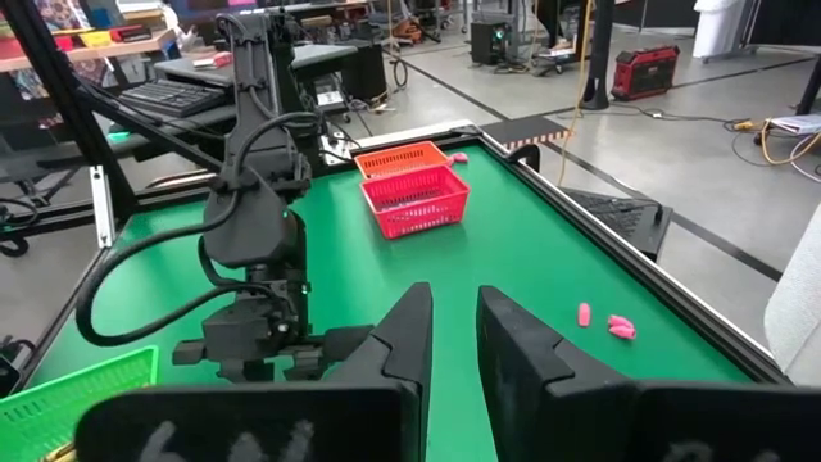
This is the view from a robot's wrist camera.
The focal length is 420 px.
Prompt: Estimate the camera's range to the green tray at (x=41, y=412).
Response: Around 39.5 centimeters

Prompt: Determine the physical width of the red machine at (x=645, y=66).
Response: Around 49.3 centimeters

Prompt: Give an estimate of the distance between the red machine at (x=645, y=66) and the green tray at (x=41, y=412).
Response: Around 401.3 centimeters

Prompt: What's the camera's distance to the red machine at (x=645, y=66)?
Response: Around 335.8 centimeters

